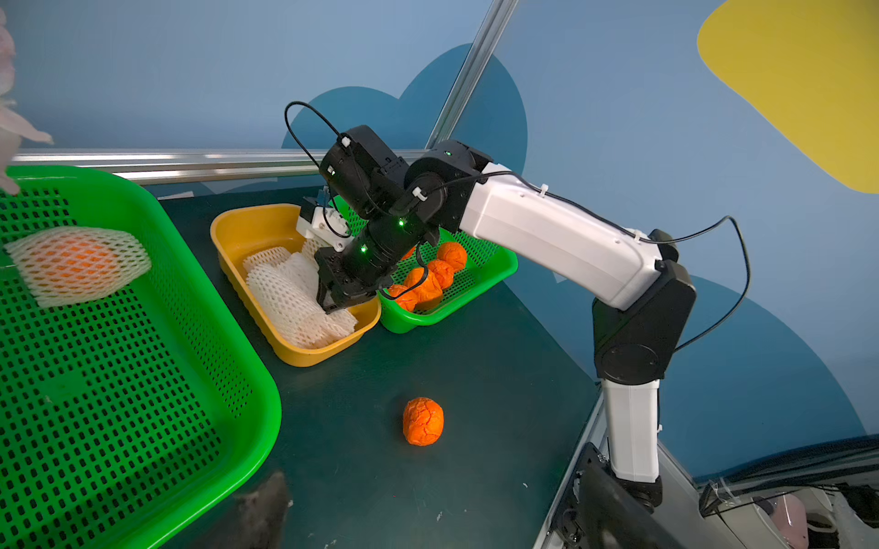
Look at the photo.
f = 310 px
Question: What's the range from the camera to the yellow tub at pixel [248, 229]?
a: 99.0 centimeters
b: 46.1 centimeters
Answer: b

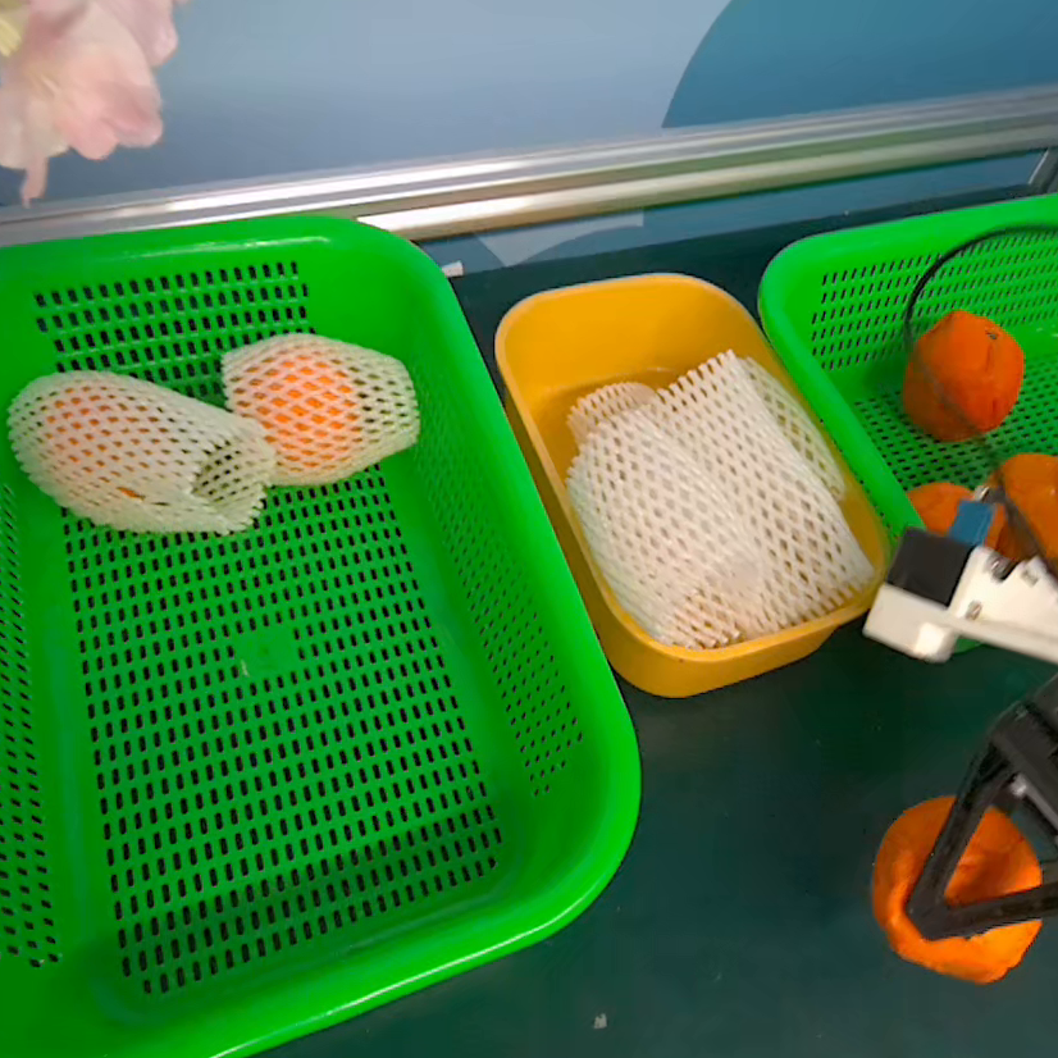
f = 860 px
Question: What's the range from the camera to the orange at pixel [962, 388]?
a: 81.6 centimeters
b: 53.9 centimeters
c: 123.4 centimeters
d: 186.6 centimeters
Answer: b

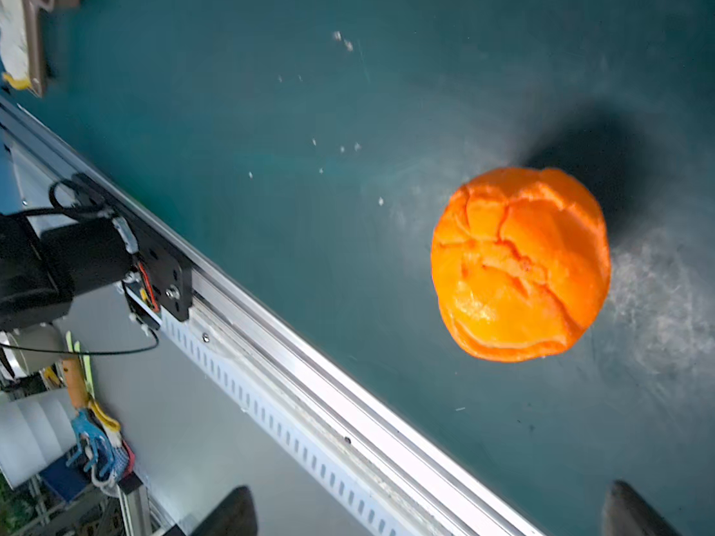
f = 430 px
Question: What's the range from the camera to the orange at pixel [519, 241]?
a: 14.8 centimeters
b: 30.8 centimeters
c: 7.1 centimeters
Answer: a

